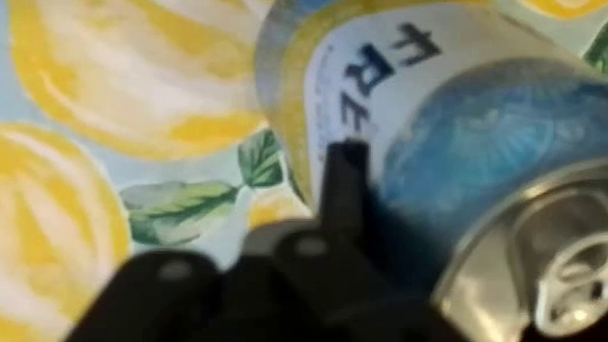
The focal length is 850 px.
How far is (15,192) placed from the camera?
0.25m

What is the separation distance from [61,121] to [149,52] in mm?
31

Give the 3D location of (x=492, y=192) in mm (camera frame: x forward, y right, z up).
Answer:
(132, 29, -3)

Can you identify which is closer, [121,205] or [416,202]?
[416,202]

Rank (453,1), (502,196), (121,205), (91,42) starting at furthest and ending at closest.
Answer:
1. (121,205)
2. (91,42)
3. (453,1)
4. (502,196)

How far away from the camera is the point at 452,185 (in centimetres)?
13.7

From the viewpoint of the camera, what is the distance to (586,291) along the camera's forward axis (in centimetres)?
14.1

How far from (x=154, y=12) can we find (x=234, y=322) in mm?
136

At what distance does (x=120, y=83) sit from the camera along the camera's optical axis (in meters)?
0.24

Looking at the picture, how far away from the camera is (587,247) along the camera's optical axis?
0.452 ft

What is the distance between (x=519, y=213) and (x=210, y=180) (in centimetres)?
14.6

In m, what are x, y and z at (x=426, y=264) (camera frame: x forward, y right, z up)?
(0.137, 0.020, -0.015)

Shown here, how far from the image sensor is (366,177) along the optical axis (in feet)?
0.50

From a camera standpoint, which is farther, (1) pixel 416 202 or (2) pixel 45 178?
(2) pixel 45 178

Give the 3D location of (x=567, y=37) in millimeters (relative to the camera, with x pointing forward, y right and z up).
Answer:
(271, 86, 43)

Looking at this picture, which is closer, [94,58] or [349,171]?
[349,171]

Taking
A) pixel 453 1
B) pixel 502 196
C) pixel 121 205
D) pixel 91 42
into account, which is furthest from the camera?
pixel 121 205

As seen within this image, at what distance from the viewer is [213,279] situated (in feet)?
0.39

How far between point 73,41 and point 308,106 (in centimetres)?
7.5

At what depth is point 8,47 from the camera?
0.23 metres

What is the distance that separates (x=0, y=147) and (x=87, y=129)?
0.02m

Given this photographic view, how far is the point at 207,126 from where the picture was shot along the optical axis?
25.4 centimetres

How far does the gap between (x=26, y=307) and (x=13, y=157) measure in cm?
5.1
